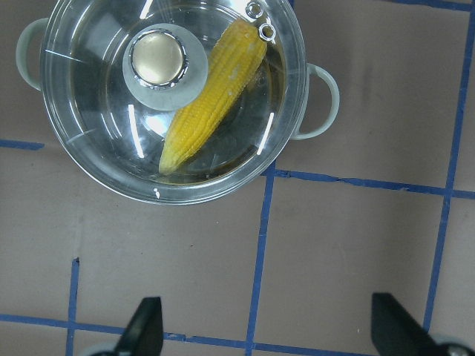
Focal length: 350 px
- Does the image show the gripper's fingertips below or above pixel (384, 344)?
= above
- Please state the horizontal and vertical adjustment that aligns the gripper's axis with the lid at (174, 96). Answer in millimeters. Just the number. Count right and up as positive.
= -64, 109
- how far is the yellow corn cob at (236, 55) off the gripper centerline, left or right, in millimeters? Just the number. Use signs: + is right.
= -15
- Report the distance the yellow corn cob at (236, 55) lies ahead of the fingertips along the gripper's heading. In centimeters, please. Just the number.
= 21.0
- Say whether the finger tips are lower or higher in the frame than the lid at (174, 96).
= lower
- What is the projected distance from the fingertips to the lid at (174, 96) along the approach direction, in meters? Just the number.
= 0.130
